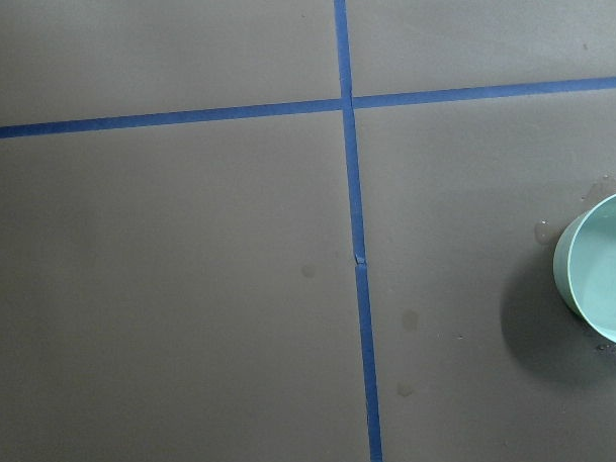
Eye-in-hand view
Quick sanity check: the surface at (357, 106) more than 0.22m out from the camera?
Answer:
Yep
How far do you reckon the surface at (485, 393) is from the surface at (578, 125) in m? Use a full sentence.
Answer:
In the real scene, the surface at (485, 393) and the surface at (578, 125) are separated by 0.236m, point to point.
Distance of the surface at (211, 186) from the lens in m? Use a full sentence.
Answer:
The camera sees the surface at (211, 186) at a depth of 0.395m.
